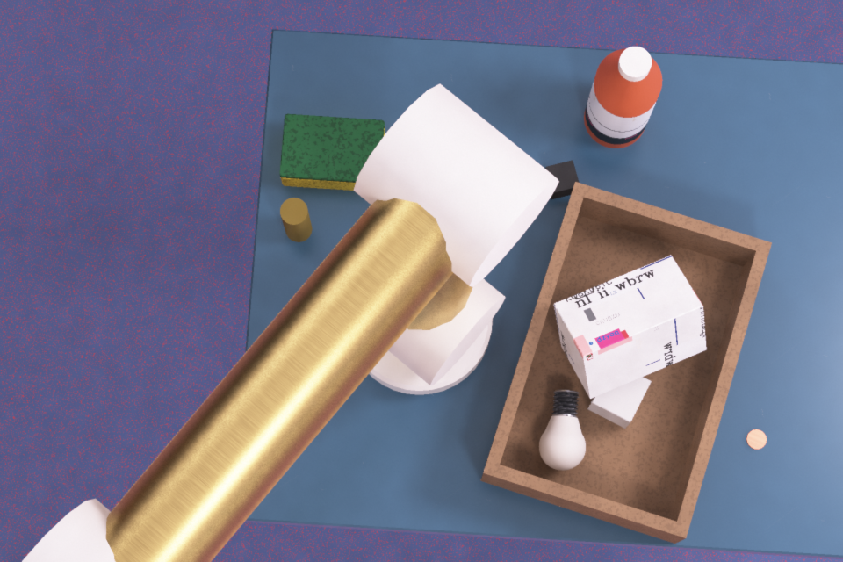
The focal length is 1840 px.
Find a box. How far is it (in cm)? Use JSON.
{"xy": [630, 326], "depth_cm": 172.5}
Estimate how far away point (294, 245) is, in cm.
186.7
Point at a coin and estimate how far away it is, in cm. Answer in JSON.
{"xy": [756, 439], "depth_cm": 182.6}
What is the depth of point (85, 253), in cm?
282.4
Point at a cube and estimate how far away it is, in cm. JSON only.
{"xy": [565, 178], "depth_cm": 185.3}
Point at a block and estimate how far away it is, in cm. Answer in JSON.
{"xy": [621, 401], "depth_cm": 178.4}
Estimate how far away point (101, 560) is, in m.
1.378
